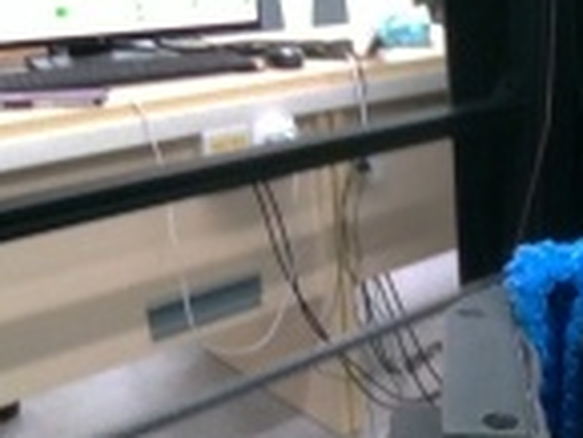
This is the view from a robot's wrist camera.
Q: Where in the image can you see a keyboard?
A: <58, 78>
